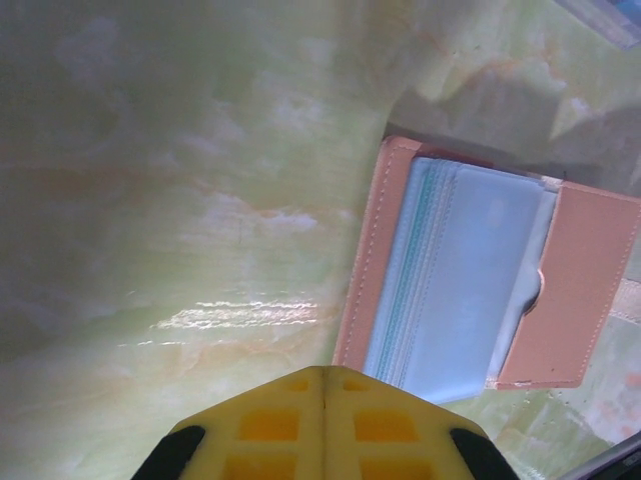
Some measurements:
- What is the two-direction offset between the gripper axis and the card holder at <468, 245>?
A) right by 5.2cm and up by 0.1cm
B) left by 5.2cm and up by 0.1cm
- A
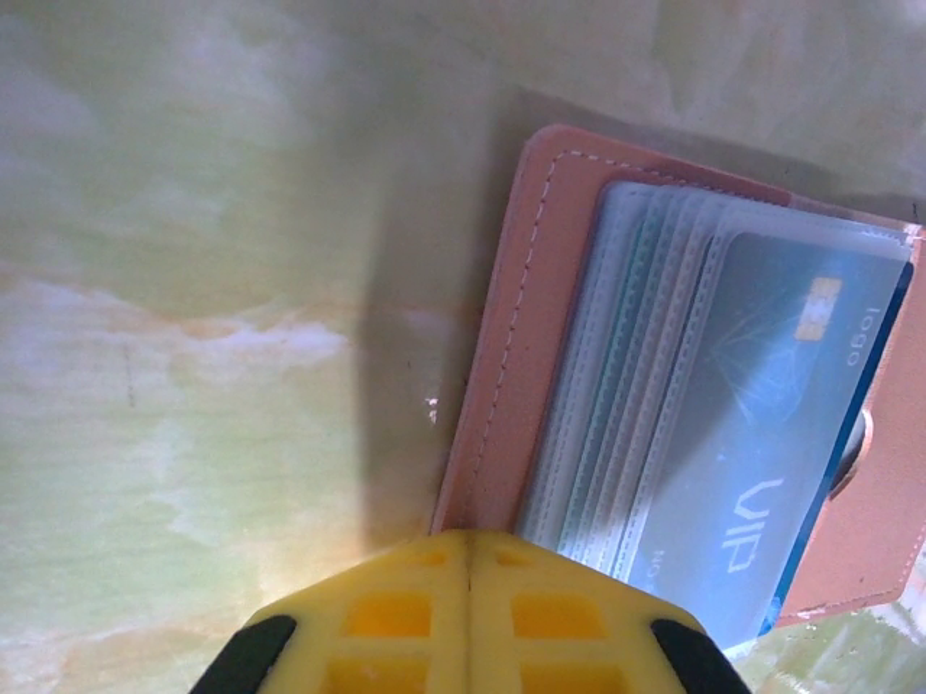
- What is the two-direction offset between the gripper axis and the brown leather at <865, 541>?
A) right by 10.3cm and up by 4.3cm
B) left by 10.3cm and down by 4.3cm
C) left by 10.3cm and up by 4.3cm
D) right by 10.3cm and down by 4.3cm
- D
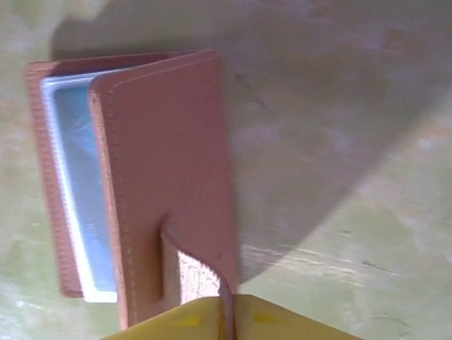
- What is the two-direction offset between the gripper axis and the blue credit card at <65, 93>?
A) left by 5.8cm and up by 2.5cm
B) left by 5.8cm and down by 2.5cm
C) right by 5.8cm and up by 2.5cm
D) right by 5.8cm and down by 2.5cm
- A
